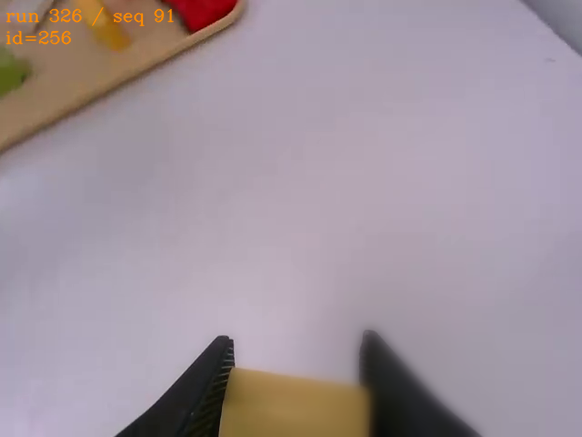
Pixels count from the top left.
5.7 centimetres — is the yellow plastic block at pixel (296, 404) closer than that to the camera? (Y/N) N
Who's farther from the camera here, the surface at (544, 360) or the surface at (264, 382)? That's the surface at (544, 360).
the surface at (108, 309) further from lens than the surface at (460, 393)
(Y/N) Y
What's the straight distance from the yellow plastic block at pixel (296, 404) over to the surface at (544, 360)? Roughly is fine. Looks like 22 centimetres.
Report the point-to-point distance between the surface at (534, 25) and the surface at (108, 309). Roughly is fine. Best guess: 42 centimetres.
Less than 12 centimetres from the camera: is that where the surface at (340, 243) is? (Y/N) N
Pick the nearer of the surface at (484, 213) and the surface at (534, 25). Going with the surface at (484, 213).
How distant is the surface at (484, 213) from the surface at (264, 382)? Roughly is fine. About 23 centimetres apart.
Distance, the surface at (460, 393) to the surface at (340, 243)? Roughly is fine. They're about 12 centimetres apart.
